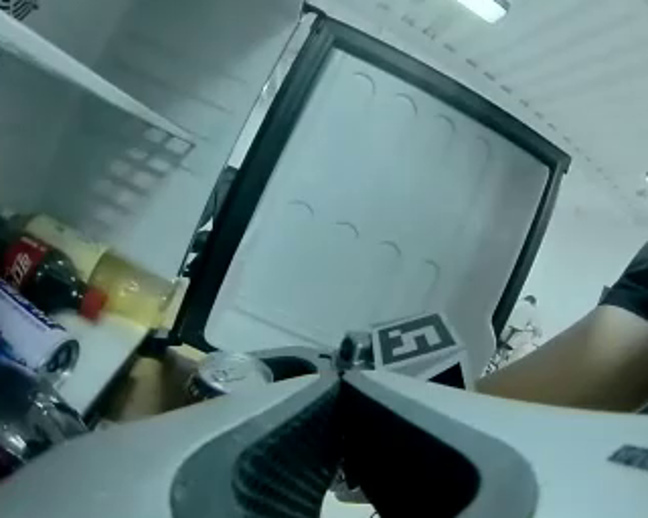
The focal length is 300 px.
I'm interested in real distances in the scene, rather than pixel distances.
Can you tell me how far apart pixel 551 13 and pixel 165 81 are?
119.01 inches

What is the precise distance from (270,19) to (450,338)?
1.329 ft

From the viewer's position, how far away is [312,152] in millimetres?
369

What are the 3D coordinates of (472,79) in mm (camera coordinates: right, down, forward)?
(1756, -2070, 2982)

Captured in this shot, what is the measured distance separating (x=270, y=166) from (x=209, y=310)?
19.4 cm

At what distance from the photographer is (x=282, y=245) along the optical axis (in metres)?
0.380

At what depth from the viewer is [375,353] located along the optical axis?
0.686ft

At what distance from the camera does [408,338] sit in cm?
21.2

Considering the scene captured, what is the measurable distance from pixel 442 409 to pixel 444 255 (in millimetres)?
373

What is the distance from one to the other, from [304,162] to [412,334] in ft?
0.818

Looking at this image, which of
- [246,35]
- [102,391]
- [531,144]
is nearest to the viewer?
[102,391]

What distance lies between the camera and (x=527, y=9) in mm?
1736

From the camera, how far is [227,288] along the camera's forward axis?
0.374 metres

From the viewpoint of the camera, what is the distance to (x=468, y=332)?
447 mm

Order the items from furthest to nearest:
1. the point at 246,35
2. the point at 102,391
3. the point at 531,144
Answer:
the point at 531,144
the point at 246,35
the point at 102,391

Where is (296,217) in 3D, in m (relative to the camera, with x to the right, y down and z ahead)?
(-0.034, -0.052, 0.378)

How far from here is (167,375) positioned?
1.085 ft

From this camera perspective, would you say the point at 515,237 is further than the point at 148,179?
Yes

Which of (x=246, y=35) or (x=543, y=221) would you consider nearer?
(x=246, y=35)

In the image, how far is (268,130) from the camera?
13.50 inches

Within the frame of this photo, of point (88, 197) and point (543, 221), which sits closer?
point (88, 197)

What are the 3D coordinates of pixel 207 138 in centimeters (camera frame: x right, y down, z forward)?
(-14.1, -14.2, 33.5)

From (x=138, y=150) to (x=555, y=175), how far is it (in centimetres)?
62.3
